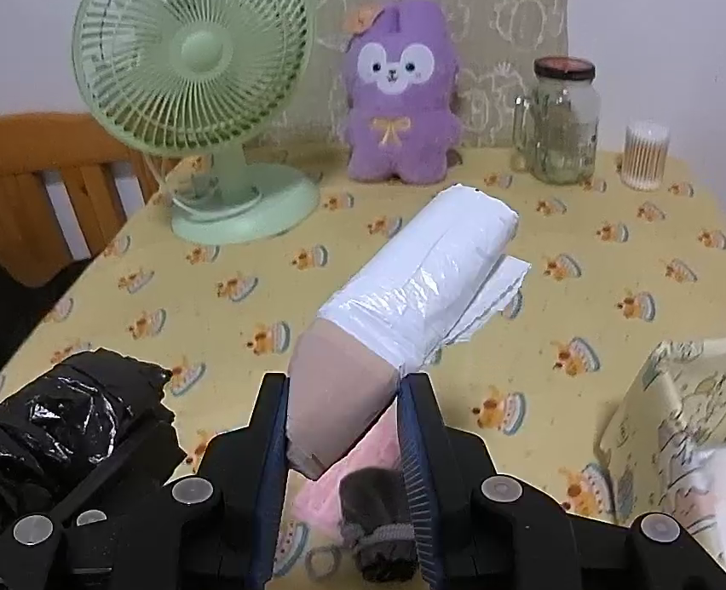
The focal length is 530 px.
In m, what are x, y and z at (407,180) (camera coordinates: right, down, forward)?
(0.053, -0.135, 0.609)

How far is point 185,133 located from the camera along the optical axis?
0.43 metres

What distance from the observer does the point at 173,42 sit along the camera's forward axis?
1.203 ft

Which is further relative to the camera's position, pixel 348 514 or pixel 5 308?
pixel 5 308

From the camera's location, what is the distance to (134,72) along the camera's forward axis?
0.38 m

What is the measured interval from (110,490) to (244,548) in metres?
0.05

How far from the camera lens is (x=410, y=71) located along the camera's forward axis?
55.6cm

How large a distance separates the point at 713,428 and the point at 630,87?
52.0 centimetres

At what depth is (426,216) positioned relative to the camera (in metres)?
0.15

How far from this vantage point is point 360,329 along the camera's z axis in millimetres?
123

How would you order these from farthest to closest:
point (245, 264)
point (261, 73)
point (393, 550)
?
point (245, 264) > point (261, 73) > point (393, 550)

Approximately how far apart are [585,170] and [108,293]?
545 mm

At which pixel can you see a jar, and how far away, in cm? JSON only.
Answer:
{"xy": [561, 117], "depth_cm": 53.5}

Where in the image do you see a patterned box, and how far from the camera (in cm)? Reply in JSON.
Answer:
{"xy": [646, 415], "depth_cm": 22.3}

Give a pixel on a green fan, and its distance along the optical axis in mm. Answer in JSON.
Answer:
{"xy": [194, 58], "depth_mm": 378}

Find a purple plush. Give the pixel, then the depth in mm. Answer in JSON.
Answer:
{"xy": [403, 100], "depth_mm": 562}

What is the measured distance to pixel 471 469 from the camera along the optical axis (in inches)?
3.53

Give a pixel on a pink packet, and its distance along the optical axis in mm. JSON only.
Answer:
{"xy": [324, 501], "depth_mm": 284}

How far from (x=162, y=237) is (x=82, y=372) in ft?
1.51

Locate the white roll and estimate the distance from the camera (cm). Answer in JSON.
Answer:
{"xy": [424, 271], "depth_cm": 13.3}

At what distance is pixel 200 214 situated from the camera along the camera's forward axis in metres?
0.53

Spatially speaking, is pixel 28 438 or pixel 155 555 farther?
pixel 28 438

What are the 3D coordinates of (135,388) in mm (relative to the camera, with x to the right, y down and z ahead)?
(-63, 27, 136)
